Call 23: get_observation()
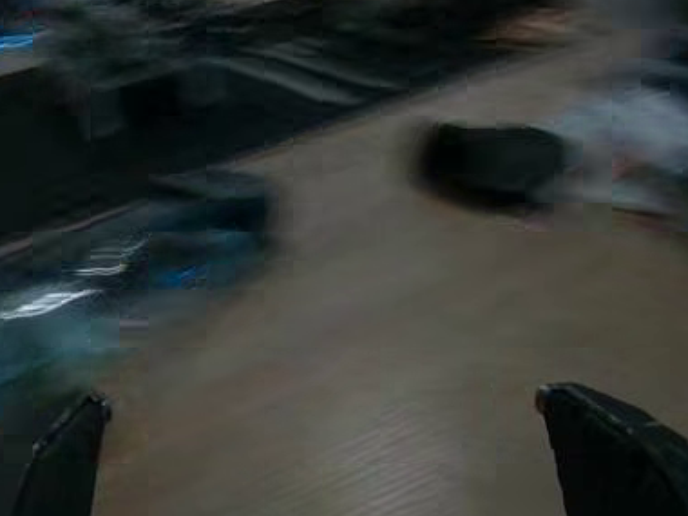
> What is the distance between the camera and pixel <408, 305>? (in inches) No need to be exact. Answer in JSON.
{"result_in": 15}
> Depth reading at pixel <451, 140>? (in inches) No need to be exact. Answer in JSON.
{"result_in": 20}
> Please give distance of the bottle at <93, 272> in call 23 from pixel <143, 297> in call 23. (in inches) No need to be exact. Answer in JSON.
{"result_in": 1}
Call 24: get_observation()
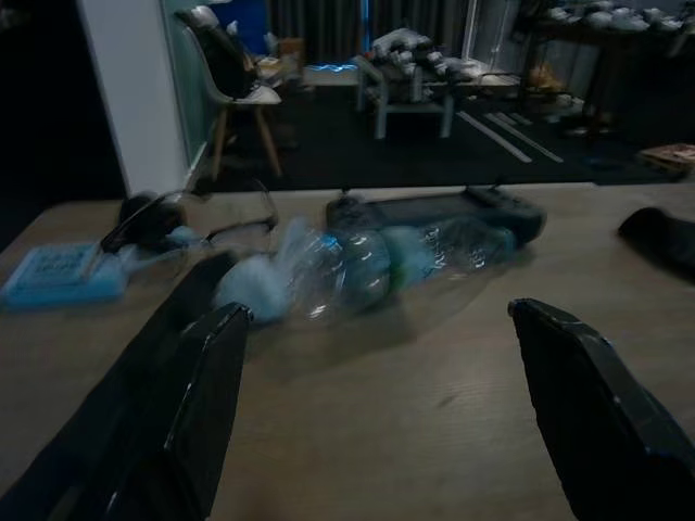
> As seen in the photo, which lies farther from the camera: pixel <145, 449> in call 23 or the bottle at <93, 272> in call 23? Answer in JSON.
{"result": "bottle at <93, 272> in call 23"}
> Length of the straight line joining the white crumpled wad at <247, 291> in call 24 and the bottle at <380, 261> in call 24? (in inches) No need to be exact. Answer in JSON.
{"result_in": 4}
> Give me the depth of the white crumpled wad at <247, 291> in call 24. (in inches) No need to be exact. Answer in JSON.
{"result_in": 11}
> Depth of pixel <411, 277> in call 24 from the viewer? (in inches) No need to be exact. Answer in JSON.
{"result_in": 12}
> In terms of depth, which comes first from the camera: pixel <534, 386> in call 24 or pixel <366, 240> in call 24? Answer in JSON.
{"result": "pixel <534, 386> in call 24"}
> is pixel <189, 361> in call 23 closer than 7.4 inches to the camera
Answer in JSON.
{"result": false}
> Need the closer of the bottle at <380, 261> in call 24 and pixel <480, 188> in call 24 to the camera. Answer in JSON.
{"result": "bottle at <380, 261> in call 24"}
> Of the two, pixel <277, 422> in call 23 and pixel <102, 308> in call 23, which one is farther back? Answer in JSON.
{"result": "pixel <102, 308> in call 23"}
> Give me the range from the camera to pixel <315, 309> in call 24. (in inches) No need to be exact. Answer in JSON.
{"result_in": 12}
